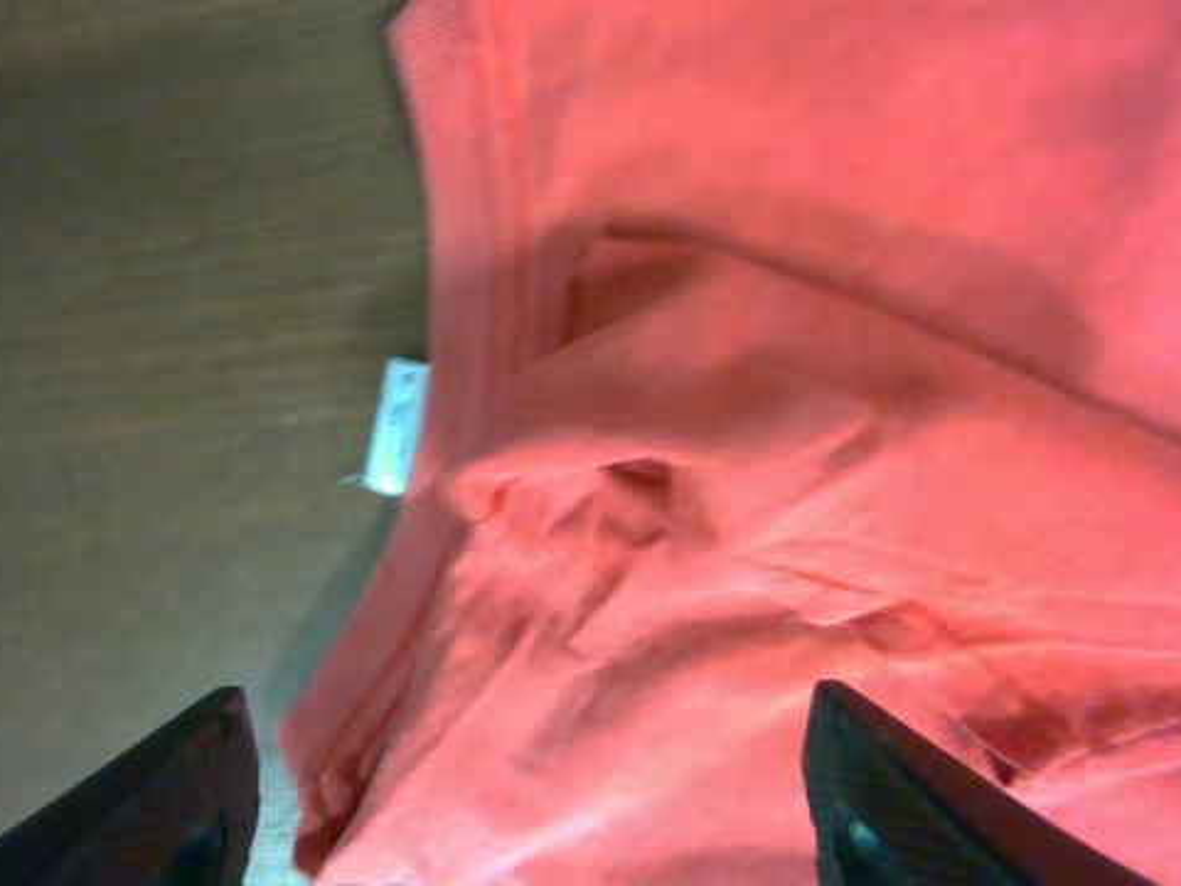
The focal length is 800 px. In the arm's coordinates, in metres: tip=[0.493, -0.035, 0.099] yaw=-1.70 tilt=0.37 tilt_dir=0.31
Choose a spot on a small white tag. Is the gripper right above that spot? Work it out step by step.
Small white tag: at (404, 382)
Where the gripper would land: (599, 541)
Gap right in the image ≈ -0.049 m
Gap up in the image ≈ 0.037 m
Image right, in the arm's axes = (cos(yaw), sin(yaw)) = (cos(-1.70), sin(-1.70)) = (-0.129, -0.992)
Image up, in the arm's axes = (-sin(yaw), cos(yaw)) = (0.992, -0.129)
Move = gap right × image right + gap up × image up = -0.049 × (-0.129, -0.992) + 0.037 × (0.992, -0.129) = (0.043, 0.044) m
Target = tip + move = (0.493, -0.035) + (0.043, 0.044) = (0.536, 0.009) m
Length of the move = √(0.043² + 0.044²) = 0.062 m
Lined up (within 0.02 m)? 0.062 ≥ 0.02, so no
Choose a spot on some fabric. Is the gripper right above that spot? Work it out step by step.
Fabric: at (874, 419)
Where the gripper would land: (599, 541)
Gap right in the image ≈ 0.061 m
Gap up in the image ≈ 0.030 m
Image right, in the arm's axes = (cos(yaw), sin(yaw)) = (cos(-1.70), sin(-1.70)) = (-0.129, -0.992)
Image up, in the arm's axes = (-sin(yaw), cos(yaw)) = (0.992, -0.129)
Move = gap right × image right + gap up × image up = 0.061 × (-0.129, -0.992) + 0.030 × (0.992, -0.129) = (0.022, -0.064) m
Target = tip + move = (0.493, -0.035) + (0.022, -0.064) = (0.515, -0.099) m
Length of the move = √(0.022² + (-0.064)²) = 0.068 m
Lined up (within 0.02 m)? 0.068 ≥ 0.02, so no
